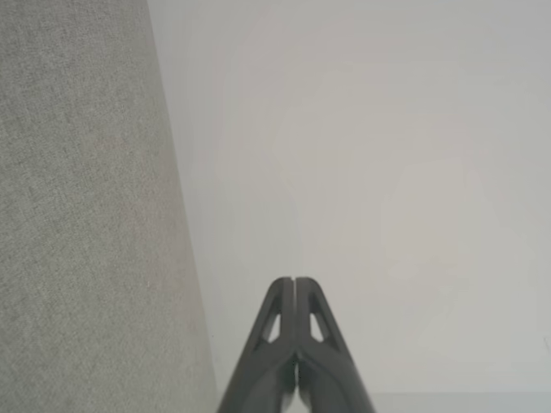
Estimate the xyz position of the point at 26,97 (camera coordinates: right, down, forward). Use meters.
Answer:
(-0.118, -0.051, 0.196)

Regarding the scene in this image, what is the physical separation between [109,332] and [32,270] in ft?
0.255

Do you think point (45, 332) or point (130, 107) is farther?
point (130, 107)

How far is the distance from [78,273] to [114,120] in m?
0.107

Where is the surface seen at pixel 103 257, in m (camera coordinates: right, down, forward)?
(-0.106, 0.032, 0.253)

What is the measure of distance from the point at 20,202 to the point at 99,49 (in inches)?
4.95

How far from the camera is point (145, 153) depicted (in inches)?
12.82

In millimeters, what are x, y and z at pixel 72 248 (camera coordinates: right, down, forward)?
(-110, 23, 224)

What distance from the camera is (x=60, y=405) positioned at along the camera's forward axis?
211 mm

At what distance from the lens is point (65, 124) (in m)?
0.225

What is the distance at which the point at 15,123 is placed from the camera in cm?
19.0

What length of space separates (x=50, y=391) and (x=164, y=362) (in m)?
0.138

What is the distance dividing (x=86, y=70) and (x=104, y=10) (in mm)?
55

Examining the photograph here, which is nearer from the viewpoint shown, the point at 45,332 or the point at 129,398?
the point at 45,332

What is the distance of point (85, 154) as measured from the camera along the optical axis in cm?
24.1

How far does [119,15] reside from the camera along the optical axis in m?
0.297

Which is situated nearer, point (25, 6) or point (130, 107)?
point (25, 6)

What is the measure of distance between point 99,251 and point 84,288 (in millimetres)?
26

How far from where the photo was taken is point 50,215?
20.9cm

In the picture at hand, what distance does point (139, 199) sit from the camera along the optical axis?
0.308m

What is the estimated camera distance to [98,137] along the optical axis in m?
0.257
